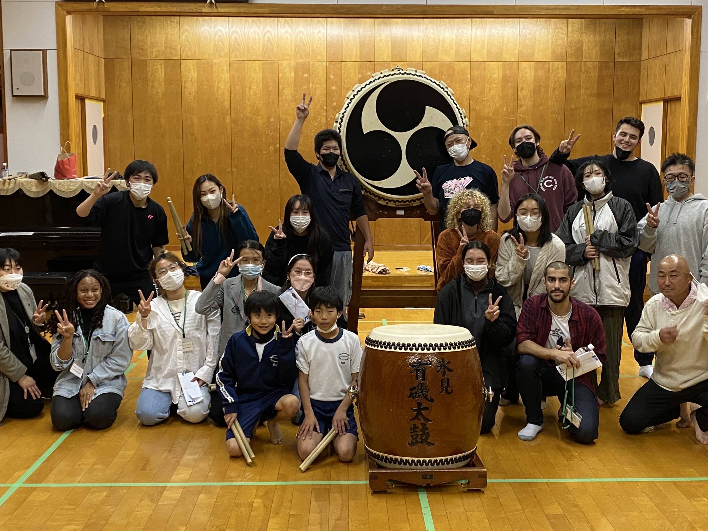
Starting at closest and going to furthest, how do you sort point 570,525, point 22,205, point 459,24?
point 570,525, point 22,205, point 459,24

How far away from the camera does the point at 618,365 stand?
177 inches

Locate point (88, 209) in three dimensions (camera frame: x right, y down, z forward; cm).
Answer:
(-163, -34, 482)

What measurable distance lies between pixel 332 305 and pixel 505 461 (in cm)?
109

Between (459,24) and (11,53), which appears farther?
(459,24)

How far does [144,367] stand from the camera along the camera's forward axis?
18.2 ft

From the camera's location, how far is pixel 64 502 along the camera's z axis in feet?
10.5

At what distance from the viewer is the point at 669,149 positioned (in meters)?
8.18

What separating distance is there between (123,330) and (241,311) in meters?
0.65

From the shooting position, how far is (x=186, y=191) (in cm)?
907

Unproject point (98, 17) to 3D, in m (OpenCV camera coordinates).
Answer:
(-2.78, -2.70, 8.53)

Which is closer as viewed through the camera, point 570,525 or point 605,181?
point 570,525

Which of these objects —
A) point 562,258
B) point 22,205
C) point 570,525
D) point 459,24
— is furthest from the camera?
point 459,24

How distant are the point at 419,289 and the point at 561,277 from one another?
4.69 ft

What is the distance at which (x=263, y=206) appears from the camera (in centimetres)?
915

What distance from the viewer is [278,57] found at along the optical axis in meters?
8.89

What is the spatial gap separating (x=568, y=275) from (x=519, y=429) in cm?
86

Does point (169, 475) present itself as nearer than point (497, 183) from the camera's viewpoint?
Yes

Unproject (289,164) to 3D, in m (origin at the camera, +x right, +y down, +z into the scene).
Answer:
(-0.38, -0.59, 4.59)

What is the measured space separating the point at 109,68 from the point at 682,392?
23.6 feet

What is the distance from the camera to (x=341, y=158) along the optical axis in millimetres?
4921

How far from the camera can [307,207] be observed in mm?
4311

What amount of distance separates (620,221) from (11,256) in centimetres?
326
